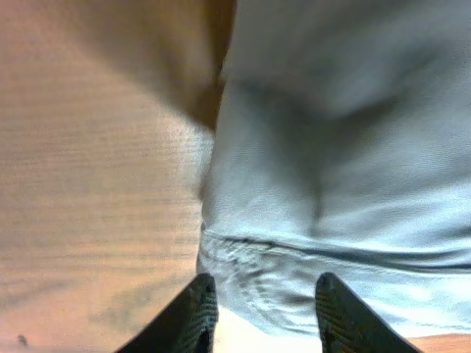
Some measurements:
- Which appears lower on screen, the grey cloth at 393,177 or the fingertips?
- The fingertips
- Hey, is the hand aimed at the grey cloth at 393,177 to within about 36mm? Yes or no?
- No
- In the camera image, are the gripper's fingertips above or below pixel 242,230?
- Below
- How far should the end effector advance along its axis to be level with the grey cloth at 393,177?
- 4cm
